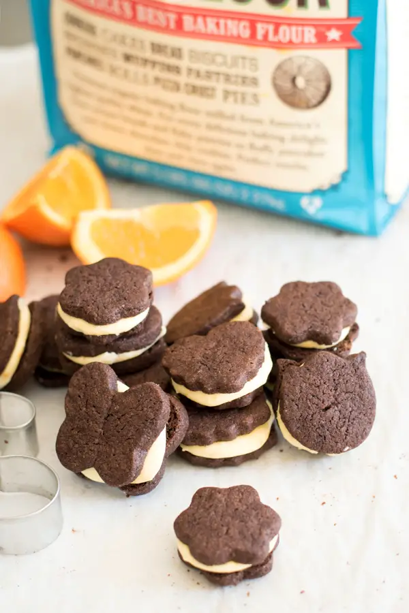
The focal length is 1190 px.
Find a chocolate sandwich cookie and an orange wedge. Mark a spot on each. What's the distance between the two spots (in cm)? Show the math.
Chocolate sandwich cookie: at (118, 430), depth ~ 47.3 cm
Orange wedge: at (148, 236), depth ~ 60.3 cm
Gap across the image ~ 8.5 cm
Depth gap = 60.3 - 47.3 = 13.0 cm
Total distance = sqrt(gap across the image**2 + depth gap**2) = sqrt(8.5**2 + 13.0**2) = 15.5 cm
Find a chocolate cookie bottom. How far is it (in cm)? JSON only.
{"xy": [230, 460], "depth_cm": 49.4}
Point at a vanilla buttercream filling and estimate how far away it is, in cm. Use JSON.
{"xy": [112, 354], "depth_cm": 50.3}
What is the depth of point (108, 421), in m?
0.48
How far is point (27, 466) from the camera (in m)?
0.48
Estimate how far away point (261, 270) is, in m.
0.61
